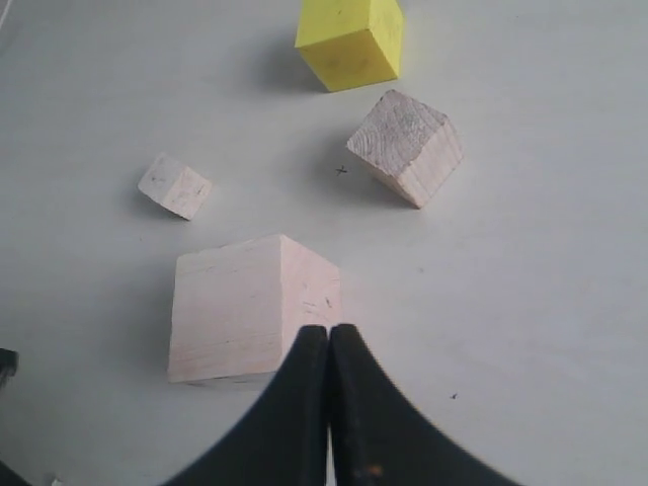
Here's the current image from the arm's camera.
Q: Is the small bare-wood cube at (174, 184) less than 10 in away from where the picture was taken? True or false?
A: false
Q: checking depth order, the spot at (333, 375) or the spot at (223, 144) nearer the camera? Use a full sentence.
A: Of the two, the spot at (333, 375) and the spot at (223, 144), the one nearest the camera is the spot at (333, 375).
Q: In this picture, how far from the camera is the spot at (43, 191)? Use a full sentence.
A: The range from the camera to the spot at (43, 191) is 22.7 in.
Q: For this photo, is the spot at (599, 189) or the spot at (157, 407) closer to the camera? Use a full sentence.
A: The spot at (599, 189) and the spot at (157, 407) differ in depth, and the closer of them is the spot at (599, 189).
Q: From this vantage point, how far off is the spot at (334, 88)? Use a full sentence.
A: The spot at (334, 88) is at a depth of 16.2 in.
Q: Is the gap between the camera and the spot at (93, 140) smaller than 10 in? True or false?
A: false
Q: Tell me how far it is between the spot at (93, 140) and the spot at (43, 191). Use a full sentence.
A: A straight line from the spot at (93, 140) to the spot at (43, 191) would be 3.4 in long.
